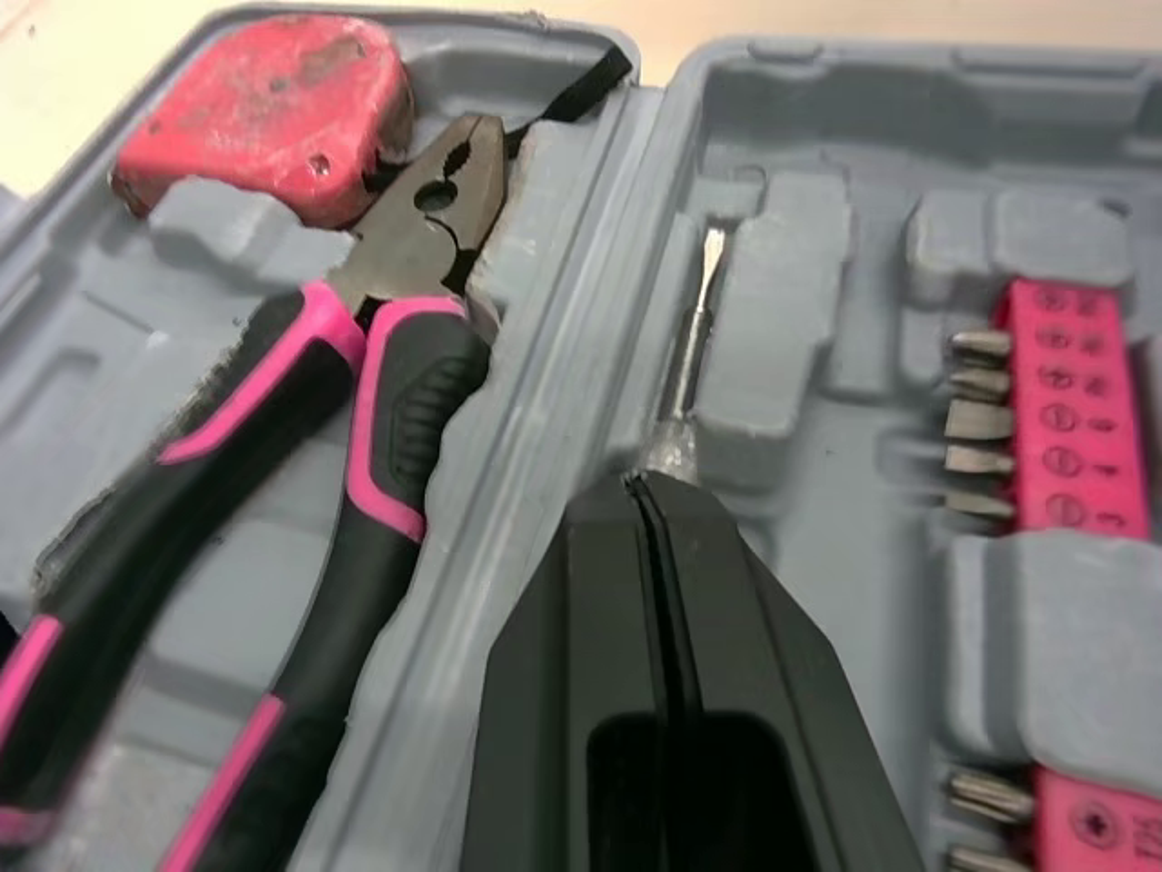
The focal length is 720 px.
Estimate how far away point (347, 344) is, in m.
0.128
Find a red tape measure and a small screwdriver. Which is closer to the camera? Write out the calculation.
Red tape measure: pixel (255, 99), depth ≈ 16.5 cm
Small screwdriver: pixel (685, 364), depth ≈ 12.4 cm
Compare the depths: 12.4 < 16.5
Closer to the camera: small screwdriver
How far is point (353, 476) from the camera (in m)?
0.110
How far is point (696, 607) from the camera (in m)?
0.066
